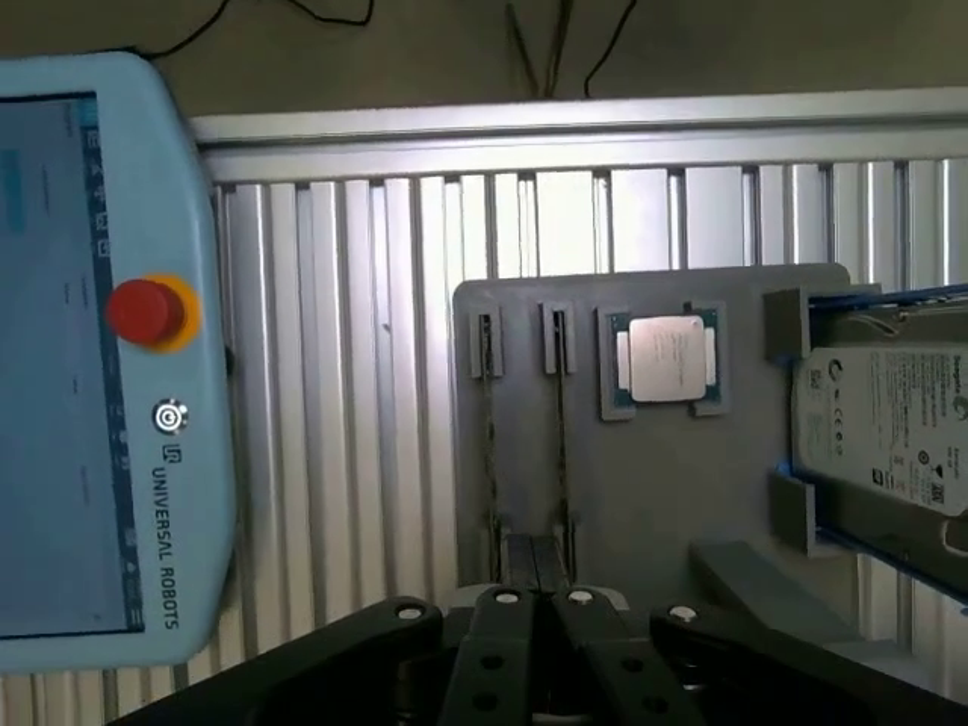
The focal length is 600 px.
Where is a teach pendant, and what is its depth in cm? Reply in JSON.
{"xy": [91, 363], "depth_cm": 28.6}
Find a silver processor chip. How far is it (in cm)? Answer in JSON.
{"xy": [666, 360], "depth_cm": 29.8}
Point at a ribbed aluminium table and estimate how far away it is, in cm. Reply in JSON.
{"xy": [363, 378], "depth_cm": 32.5}
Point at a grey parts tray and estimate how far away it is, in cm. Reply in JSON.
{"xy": [636, 499], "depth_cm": 31.3}
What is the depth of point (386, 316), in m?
0.325
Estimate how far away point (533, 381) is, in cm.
31.2
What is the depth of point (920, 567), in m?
0.221
